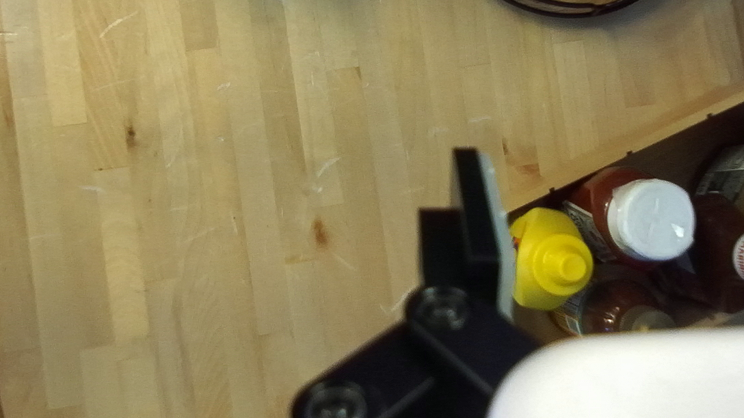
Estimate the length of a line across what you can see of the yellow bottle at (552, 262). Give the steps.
Real span: about 6.7 cm
Edge pixels: (549, 209), (555, 308)
Span in pixels = sqrt((555 - 549)^2 + (308 - 209)^2) = 99 px
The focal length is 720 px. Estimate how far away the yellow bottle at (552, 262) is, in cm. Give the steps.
Depth = focal length * real span / span in pixels = 720 * 6.7 / 99 = 48.7 cm
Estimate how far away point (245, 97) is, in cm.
59.6
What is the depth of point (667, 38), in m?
0.631
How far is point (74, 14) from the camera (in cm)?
58.9
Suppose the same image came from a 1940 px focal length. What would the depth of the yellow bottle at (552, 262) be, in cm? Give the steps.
Depth = focal length * real span / span in pixels = 1940 * 6.7 / 99 = 131.3 cm
